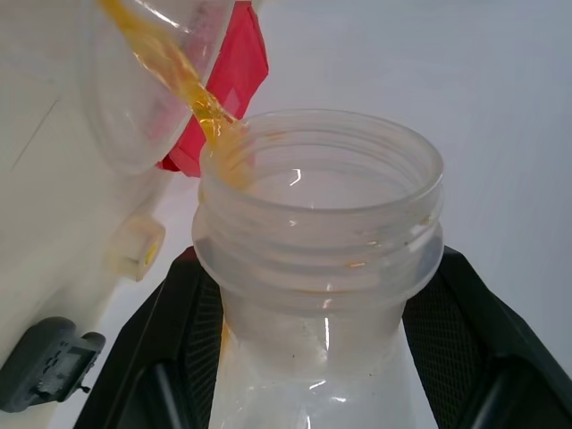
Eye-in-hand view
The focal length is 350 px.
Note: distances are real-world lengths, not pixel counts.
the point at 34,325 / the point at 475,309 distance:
47 cm
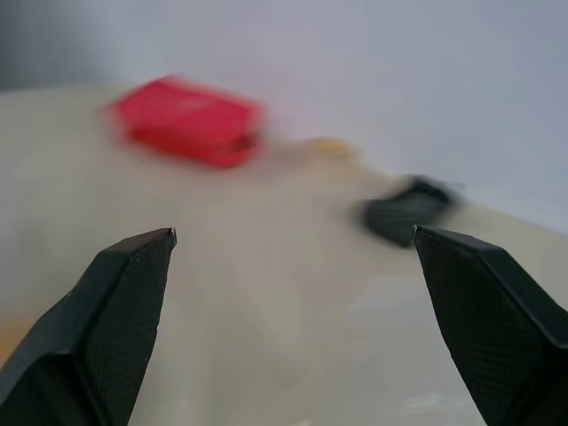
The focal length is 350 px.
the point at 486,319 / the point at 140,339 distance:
7 cm
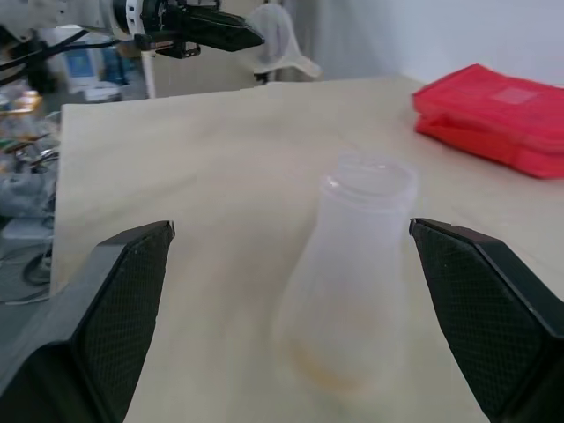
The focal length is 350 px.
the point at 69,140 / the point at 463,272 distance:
62 cm
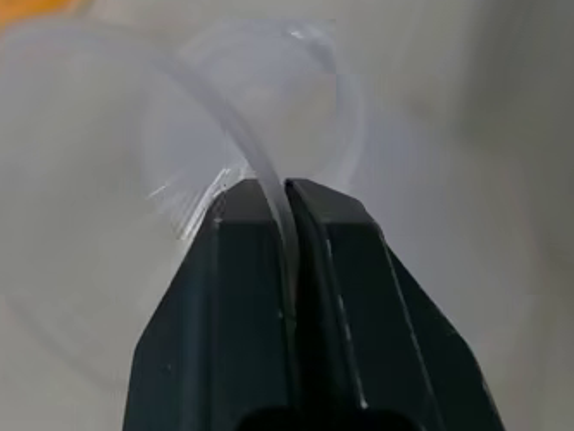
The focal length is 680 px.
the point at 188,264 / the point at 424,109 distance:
19 cm
